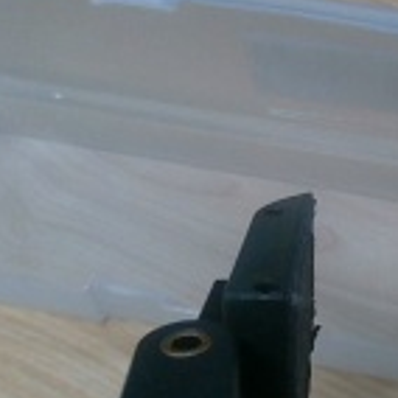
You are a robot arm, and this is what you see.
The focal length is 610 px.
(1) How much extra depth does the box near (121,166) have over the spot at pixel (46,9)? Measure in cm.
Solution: 6.0 centimeters
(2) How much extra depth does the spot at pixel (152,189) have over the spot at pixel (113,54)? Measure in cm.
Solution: 3.6 centimeters
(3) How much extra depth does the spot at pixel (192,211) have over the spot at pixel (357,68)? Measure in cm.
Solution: 6.0 centimeters
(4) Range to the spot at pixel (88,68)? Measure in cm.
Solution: 20.4 centimeters
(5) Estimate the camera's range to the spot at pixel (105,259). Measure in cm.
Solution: 20.6 centimeters
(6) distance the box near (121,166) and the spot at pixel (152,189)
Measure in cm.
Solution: 1.7 centimeters
